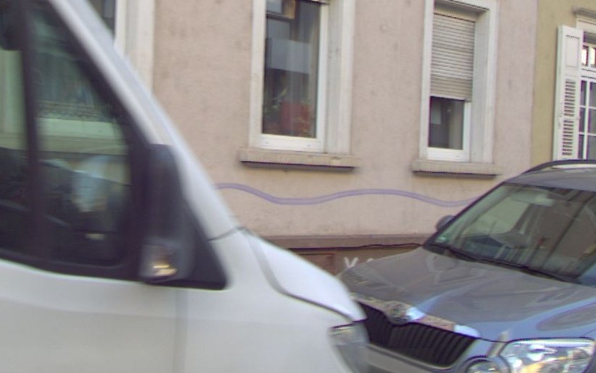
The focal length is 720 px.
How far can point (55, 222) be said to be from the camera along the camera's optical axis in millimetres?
1614

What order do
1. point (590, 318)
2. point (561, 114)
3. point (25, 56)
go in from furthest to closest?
point (561, 114), point (590, 318), point (25, 56)

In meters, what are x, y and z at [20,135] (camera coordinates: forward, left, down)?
(1.47, 0.60, -0.11)

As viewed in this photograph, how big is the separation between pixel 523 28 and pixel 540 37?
350 mm

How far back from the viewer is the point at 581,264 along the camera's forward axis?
4.34 meters

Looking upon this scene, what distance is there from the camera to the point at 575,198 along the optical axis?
4860mm

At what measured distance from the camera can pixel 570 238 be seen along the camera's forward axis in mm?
5500

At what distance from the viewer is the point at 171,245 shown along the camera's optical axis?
166 cm

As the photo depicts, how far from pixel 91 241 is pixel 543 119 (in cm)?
951

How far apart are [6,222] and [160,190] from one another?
0.37m

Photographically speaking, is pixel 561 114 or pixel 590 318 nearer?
pixel 590 318

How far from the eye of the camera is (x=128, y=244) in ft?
5.55

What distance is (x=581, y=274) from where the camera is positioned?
13.9ft

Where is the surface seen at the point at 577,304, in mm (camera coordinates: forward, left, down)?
(3807, -1303, 553)

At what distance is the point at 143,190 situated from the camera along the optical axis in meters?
1.49

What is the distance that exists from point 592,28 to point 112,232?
10704 millimetres

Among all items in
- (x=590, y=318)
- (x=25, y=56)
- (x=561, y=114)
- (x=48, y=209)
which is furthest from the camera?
(x=561, y=114)

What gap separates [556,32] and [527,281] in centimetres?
718

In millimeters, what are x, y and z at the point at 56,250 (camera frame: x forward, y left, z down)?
(1725, 609, 153)

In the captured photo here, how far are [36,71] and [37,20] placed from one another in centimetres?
12

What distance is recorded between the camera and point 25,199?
1.52m

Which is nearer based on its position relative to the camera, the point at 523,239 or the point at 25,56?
the point at 25,56

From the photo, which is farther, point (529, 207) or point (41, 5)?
point (529, 207)
